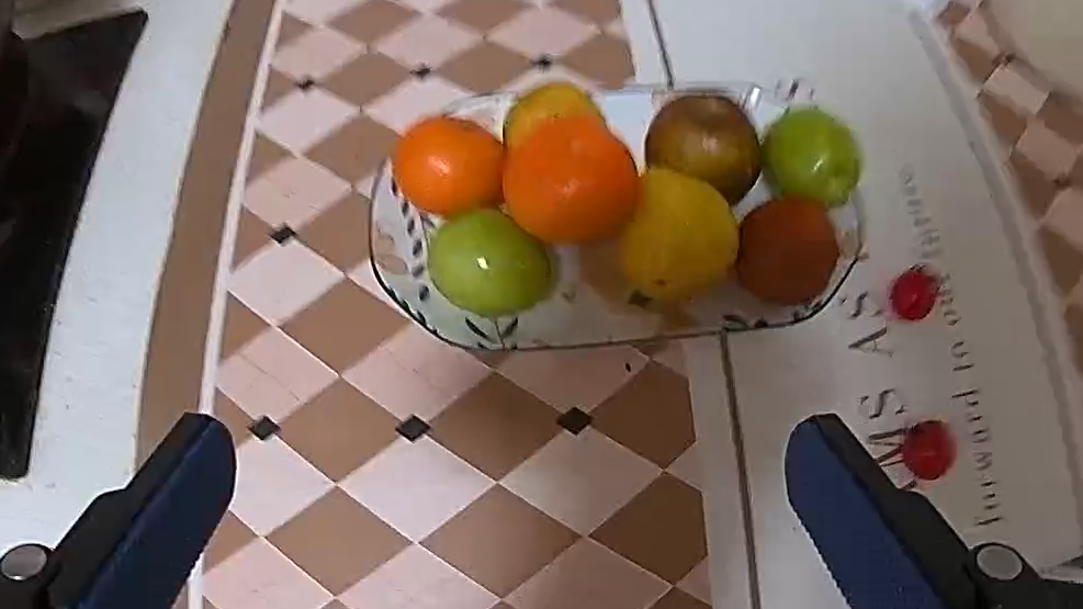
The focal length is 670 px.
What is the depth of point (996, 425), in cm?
30.3
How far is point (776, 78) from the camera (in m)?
0.43
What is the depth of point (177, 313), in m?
0.37
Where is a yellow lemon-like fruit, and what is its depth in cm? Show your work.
Location: (679, 239)
Edges: (658, 301), (702, 181)
Size in pixels = √((702 − 658)² + (301 − 181)²) = 128 px
Real size ≈ 6.1 cm
Depth = focal length × real size ÷ size in pixels = 670 × 6.1 ÷ 128 = 31.9 cm
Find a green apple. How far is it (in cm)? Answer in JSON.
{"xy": [808, 150], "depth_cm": 32.7}
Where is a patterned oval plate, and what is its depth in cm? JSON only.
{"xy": [588, 308], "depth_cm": 35.1}
